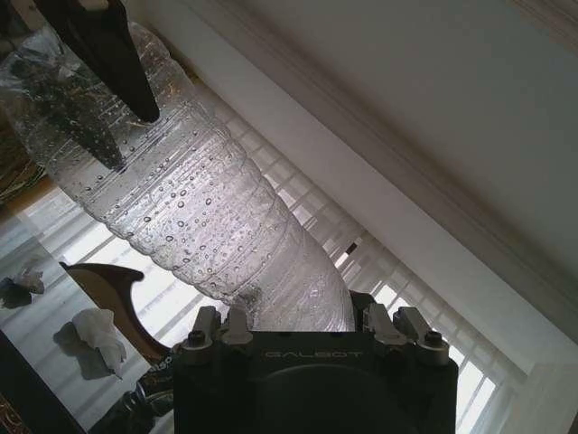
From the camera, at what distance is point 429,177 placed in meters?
2.062

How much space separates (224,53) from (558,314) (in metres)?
2.556

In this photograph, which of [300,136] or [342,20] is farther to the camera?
[300,136]

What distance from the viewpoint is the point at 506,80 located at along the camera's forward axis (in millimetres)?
1455

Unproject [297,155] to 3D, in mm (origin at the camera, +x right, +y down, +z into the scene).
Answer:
(91, -484, 2681)

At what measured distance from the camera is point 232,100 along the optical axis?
285.0 cm

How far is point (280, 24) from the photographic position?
219.4 cm

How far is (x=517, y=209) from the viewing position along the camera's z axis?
1865mm

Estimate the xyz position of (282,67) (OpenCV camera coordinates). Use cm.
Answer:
(-2.1, -94.7, 220.0)

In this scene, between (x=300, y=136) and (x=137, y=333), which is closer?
(x=137, y=333)

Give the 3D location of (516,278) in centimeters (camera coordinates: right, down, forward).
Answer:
(126.9, 32.6, 192.6)

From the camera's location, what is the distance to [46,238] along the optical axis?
247.8cm

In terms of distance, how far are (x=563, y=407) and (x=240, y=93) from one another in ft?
9.003

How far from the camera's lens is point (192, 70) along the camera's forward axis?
9.617ft

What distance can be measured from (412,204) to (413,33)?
2.916 feet

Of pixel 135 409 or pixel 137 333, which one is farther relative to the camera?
pixel 137 333

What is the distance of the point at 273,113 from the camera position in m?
2.497

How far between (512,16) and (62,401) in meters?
1.687

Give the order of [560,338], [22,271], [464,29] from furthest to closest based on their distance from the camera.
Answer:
[560,338], [464,29], [22,271]

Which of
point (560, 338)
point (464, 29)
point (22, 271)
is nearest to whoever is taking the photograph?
point (22, 271)

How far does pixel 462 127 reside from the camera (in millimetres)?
1766

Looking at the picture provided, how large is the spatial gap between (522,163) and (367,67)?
0.926 meters

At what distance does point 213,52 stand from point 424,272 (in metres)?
2.174
